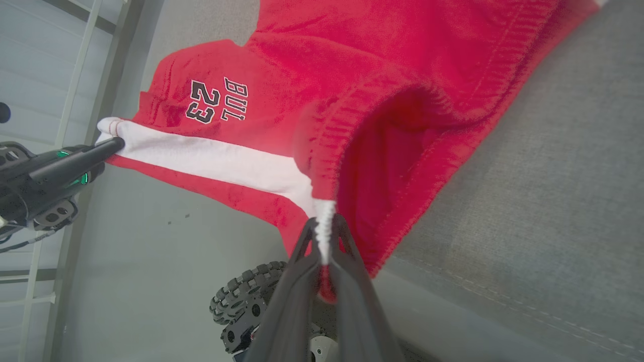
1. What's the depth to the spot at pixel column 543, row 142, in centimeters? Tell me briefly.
12.3 centimetres from the camera.
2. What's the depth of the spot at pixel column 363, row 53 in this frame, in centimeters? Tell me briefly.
About 17.6 centimetres.
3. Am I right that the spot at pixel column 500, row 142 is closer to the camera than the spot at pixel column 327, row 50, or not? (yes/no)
yes
